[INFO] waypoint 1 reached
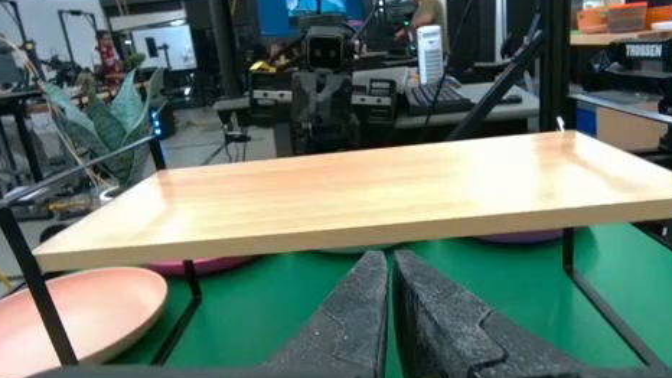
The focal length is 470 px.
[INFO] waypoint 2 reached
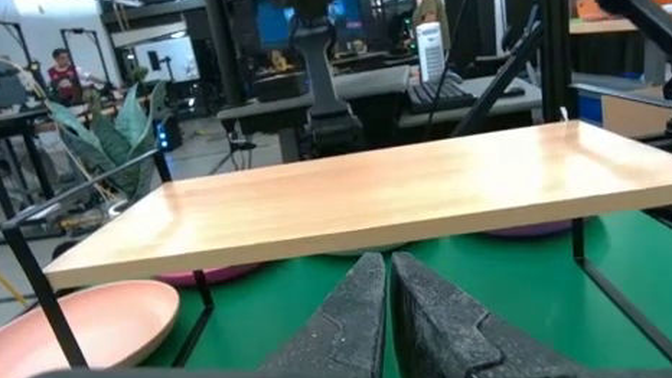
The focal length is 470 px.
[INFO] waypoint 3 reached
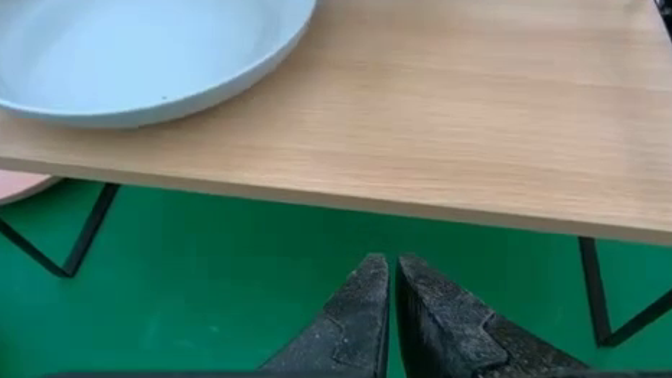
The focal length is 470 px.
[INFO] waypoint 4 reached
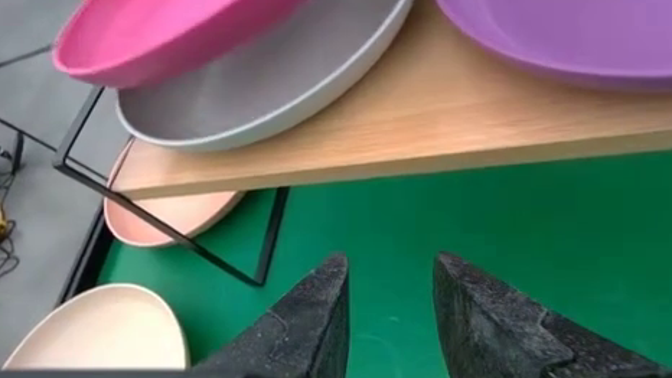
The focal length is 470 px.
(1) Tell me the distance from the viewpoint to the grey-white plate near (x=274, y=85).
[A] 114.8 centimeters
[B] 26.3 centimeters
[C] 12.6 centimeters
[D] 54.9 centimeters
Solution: B
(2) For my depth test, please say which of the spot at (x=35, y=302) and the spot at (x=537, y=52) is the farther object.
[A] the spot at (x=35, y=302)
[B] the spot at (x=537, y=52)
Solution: A
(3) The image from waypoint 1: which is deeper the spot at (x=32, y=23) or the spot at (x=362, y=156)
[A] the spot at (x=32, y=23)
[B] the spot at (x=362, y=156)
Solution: A
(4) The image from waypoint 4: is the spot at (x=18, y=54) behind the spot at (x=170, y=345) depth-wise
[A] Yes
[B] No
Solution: A
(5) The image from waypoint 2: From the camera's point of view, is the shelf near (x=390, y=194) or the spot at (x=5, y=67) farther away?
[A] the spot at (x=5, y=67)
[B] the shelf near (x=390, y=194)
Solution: A
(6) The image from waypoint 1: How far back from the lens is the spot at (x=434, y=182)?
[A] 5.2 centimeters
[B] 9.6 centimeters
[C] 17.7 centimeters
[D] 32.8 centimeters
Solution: D
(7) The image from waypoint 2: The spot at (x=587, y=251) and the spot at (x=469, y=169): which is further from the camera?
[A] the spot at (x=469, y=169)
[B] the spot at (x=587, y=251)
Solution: B
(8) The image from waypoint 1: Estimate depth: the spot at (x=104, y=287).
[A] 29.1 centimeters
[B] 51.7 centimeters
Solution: B
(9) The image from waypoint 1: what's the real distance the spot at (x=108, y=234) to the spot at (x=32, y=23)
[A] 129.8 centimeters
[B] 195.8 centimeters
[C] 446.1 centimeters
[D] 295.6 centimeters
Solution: C
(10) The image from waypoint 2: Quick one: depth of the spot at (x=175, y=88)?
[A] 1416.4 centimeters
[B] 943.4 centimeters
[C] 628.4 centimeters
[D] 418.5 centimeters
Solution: D
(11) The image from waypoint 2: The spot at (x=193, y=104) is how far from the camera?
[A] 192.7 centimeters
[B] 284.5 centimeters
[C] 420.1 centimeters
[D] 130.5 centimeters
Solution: C
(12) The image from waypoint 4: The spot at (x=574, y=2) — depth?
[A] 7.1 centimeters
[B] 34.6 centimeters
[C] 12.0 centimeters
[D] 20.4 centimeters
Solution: D
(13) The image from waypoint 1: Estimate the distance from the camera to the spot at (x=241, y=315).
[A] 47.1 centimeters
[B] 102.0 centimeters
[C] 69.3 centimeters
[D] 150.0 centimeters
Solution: A
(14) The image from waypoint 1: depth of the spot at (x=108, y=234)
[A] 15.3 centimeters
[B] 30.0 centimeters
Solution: B
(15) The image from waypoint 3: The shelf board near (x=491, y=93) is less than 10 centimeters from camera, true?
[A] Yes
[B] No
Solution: B
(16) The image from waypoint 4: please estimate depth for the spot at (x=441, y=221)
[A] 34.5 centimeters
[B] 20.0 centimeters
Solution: A
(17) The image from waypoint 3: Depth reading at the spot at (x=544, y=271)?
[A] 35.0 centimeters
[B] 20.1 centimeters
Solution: A
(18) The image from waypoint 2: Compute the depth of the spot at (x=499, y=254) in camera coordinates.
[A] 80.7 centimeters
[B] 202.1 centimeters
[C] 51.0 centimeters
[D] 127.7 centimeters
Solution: C
